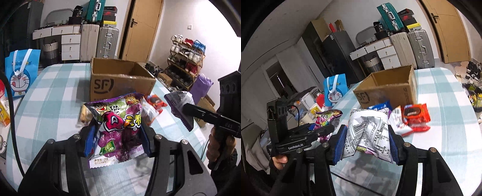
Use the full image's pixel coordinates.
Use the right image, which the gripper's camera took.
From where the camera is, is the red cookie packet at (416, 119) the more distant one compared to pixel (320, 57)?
no
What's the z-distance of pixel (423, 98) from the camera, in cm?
Depth: 31.3 cm.
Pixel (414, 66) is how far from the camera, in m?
The camera is 1.557 m from pixel (414, 66).
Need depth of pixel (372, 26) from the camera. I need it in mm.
The camera is 1692 mm from pixel (372, 26).
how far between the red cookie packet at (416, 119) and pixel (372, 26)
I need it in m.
2.462 m
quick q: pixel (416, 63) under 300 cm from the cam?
yes
